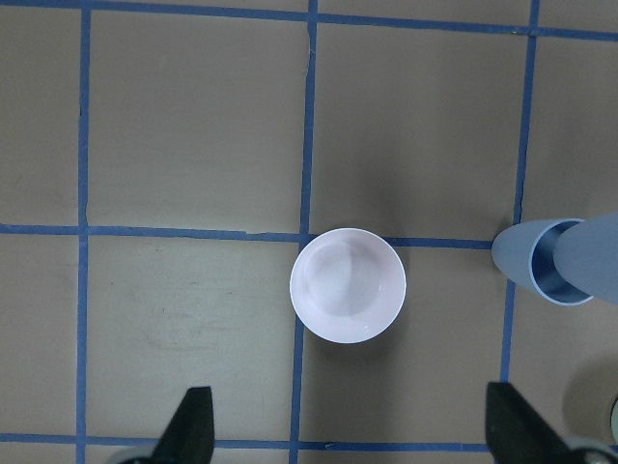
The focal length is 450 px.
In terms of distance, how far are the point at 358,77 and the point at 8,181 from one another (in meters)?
0.384

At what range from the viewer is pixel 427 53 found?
469 mm

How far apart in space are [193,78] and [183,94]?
0.061 feet

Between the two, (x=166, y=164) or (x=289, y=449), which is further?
(x=289, y=449)

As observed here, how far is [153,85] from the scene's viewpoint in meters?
0.465

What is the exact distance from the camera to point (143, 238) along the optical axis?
1.595ft

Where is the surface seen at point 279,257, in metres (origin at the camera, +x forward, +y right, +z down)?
(0.494, -0.041, 0.029)

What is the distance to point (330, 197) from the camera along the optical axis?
0.488m

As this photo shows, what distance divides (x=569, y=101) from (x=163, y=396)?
549 millimetres

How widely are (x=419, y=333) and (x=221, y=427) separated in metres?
0.249

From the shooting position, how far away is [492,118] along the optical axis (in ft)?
1.579

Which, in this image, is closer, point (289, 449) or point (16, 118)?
point (16, 118)

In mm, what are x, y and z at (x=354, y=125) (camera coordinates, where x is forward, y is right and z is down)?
(478, 40, -112)

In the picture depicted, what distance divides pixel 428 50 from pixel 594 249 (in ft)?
0.828

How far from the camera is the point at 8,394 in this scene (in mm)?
503

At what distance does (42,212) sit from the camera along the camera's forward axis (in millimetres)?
479

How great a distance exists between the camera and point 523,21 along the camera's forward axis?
467 mm

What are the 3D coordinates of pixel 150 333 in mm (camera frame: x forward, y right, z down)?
(498, -184, 114)

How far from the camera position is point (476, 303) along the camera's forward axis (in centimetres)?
51.1

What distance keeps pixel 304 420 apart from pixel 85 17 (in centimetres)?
48.9
